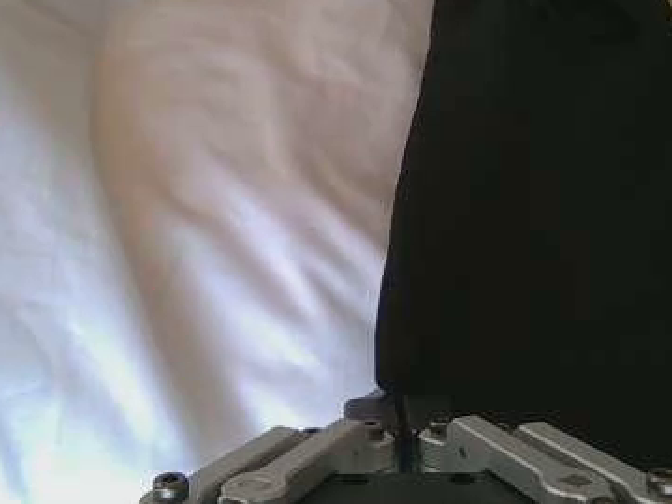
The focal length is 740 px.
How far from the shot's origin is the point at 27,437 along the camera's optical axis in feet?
0.81

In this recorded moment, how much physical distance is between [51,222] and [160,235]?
0.05 metres

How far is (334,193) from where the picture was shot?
34.5 centimetres

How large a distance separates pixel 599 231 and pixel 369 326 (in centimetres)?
11.6

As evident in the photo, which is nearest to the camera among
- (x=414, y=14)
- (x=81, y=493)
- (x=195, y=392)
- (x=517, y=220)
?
(x=81, y=493)

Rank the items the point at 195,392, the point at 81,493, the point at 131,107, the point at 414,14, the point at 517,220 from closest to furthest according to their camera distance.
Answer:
the point at 81,493 < the point at 195,392 < the point at 517,220 < the point at 131,107 < the point at 414,14

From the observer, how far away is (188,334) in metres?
0.29

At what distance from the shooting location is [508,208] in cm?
32.2

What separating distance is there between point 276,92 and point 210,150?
5.4 centimetres

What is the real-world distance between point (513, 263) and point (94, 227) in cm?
16.7

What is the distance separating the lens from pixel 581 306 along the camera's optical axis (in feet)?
0.99

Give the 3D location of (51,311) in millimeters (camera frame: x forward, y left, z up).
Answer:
(262, 100, -21)

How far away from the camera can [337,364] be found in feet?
0.98

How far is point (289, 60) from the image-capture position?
39.8 centimetres

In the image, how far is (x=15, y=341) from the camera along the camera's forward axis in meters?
0.25

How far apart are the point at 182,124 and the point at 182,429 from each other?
157 mm

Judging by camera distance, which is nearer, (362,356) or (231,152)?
(362,356)

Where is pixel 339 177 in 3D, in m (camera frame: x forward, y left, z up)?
(0.352, -0.002, 0.036)

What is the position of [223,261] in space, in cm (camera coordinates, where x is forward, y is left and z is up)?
(31.6, 4.8, -0.4)

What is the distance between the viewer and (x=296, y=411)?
28.8cm

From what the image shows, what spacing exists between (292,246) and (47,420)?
12.3cm

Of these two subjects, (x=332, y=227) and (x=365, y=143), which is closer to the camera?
(x=332, y=227)

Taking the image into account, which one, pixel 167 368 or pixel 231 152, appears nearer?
pixel 167 368
